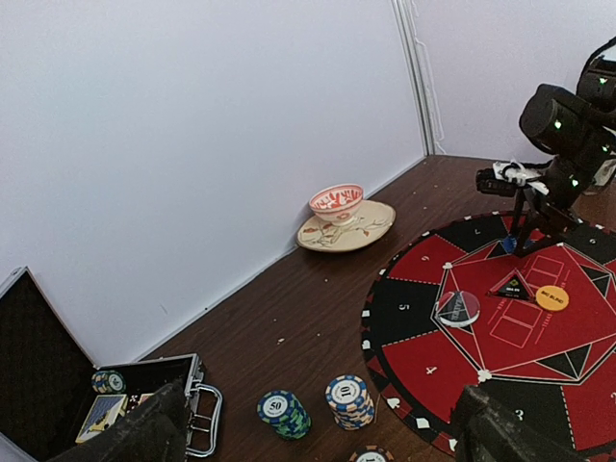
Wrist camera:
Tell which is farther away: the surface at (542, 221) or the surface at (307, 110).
surface at (307, 110)
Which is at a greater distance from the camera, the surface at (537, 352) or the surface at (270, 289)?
surface at (270, 289)
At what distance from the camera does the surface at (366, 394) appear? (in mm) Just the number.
288
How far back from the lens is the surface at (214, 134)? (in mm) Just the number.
530
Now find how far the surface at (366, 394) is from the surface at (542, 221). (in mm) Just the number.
295
